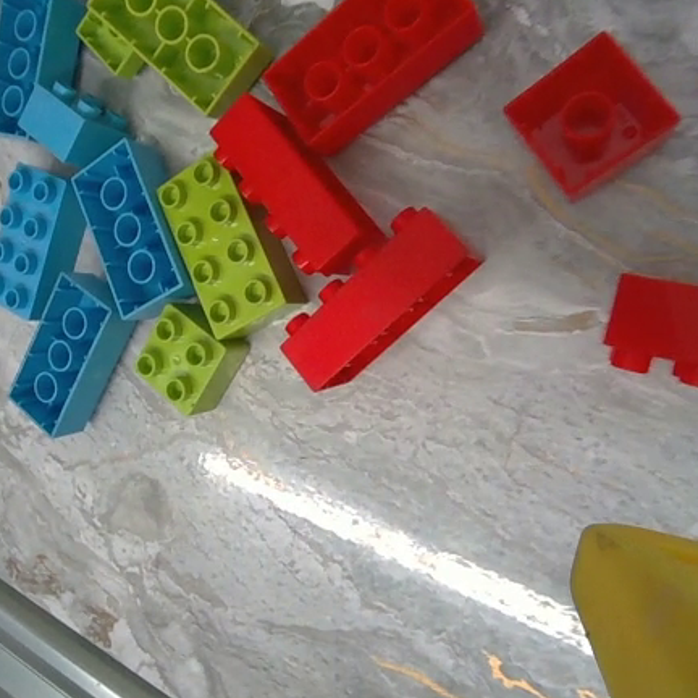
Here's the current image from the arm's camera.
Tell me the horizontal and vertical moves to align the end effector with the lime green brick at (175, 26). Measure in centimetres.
3.1 left, 7.2 up

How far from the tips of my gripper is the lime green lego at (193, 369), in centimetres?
14.6

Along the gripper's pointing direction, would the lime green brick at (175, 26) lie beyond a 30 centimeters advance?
No.

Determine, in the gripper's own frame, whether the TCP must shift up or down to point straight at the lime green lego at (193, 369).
down

